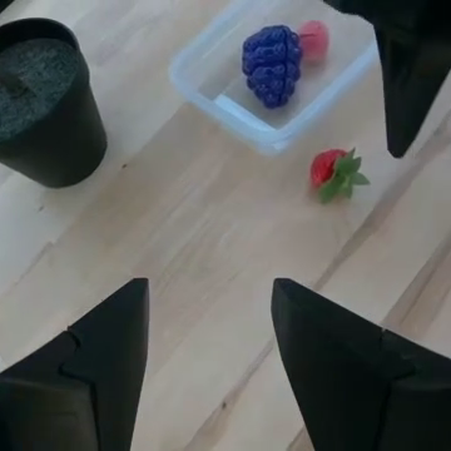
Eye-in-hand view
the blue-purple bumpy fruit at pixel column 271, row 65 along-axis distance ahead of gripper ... 0.247 meters.
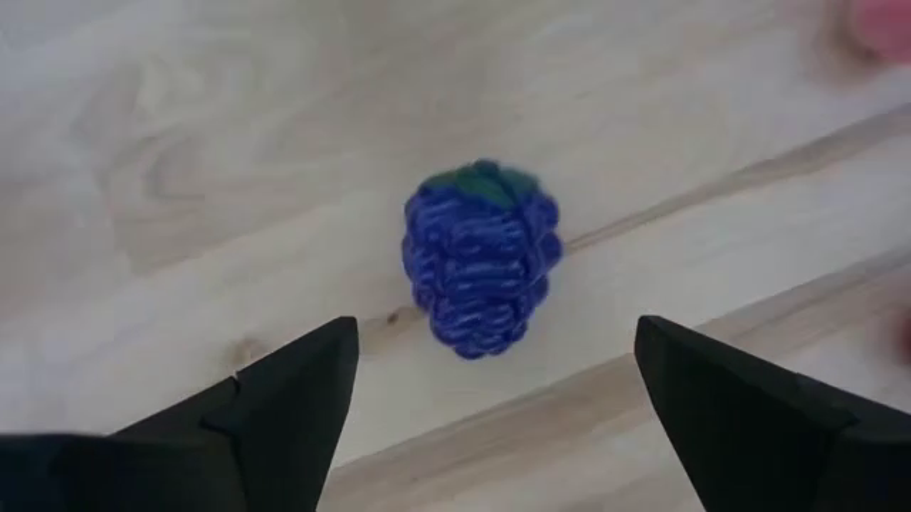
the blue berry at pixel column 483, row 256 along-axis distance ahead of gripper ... 0.021 meters.
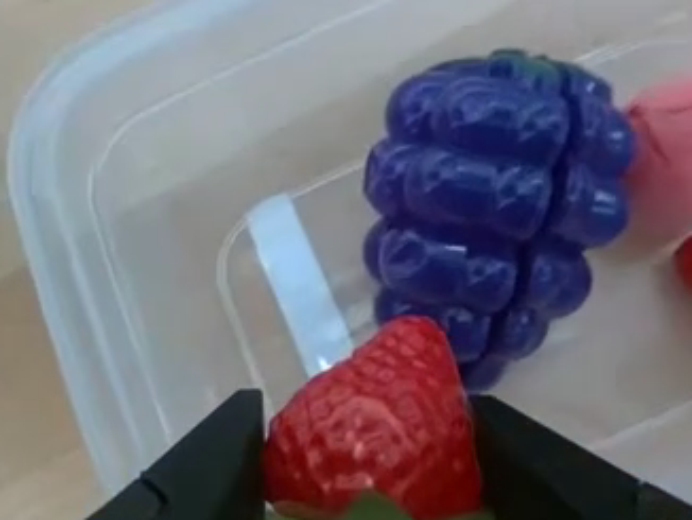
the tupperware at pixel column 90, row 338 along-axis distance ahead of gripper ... 0.054 meters.
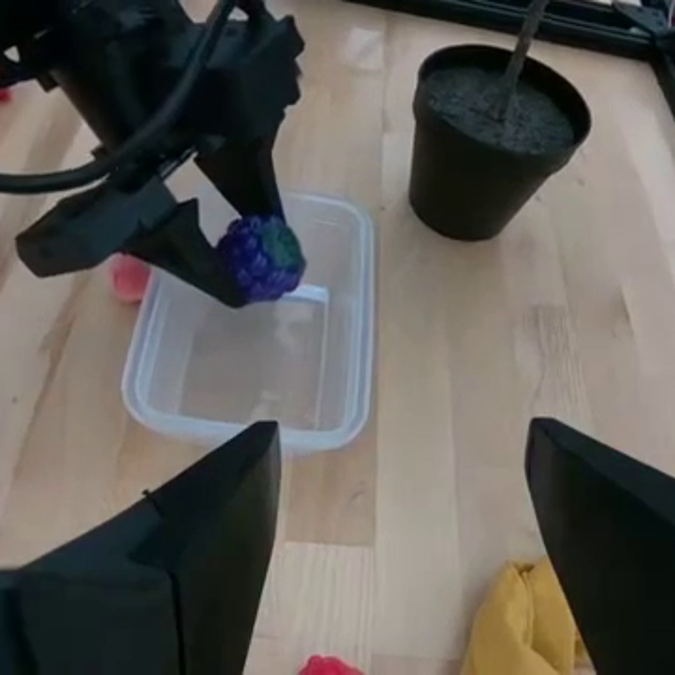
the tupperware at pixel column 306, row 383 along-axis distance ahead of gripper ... 0.238 meters.
